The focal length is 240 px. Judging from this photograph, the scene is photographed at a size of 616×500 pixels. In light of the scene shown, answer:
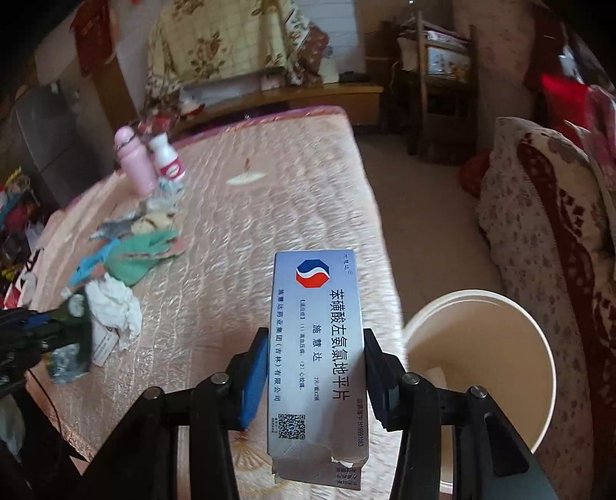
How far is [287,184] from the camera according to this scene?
12.82 inches

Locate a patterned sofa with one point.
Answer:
[547,231]

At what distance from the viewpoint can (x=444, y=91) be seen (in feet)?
2.822

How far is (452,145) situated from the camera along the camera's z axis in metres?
1.025

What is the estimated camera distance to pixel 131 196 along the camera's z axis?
0.443 m

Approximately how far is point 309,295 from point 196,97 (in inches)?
71.71

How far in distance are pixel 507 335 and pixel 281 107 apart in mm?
1519

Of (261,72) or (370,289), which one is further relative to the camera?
(261,72)

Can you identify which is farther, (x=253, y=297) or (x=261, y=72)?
(x=261, y=72)

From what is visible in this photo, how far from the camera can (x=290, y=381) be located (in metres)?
0.093

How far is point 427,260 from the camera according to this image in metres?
0.758

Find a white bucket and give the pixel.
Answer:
(539, 346)

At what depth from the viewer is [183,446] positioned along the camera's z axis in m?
0.133

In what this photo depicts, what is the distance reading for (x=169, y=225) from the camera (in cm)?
30.0

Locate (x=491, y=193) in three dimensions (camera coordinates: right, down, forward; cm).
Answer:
(64.7, -27.9, 63.7)

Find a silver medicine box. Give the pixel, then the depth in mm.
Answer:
(318, 354), 100 mm

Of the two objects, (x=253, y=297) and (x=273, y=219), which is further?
(x=273, y=219)

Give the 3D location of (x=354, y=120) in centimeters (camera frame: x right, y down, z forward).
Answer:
(25.5, -90.7, 120.8)

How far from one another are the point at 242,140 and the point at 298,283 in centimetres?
51.5

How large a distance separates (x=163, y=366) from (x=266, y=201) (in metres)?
0.238
